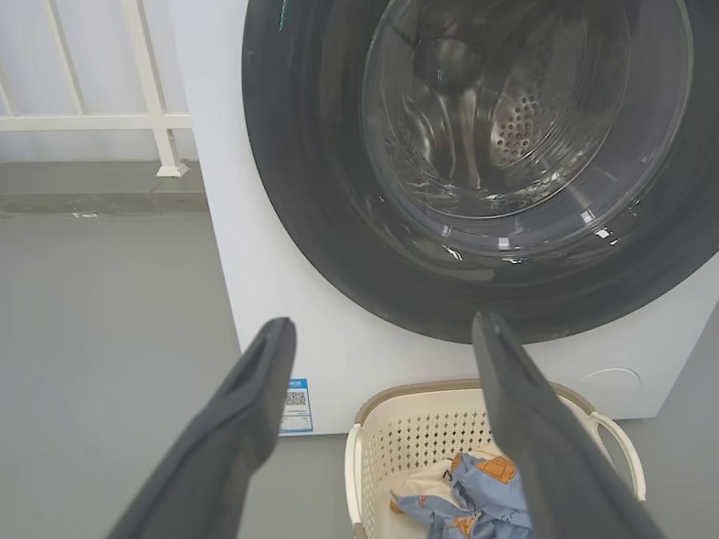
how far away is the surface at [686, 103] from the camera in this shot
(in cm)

approx. 36.5 cm

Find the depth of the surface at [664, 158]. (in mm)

approx. 395 mm

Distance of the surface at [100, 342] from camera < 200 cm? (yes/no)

yes

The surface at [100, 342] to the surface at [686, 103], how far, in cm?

approx. 91.3 cm

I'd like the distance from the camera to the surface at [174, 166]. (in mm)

approx. 1238 mm

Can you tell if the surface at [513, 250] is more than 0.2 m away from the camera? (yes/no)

yes

